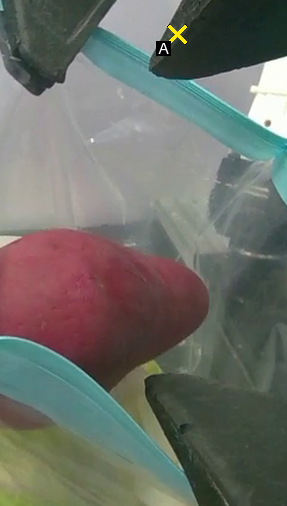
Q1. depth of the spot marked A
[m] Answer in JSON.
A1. {"result_m": 0.115}

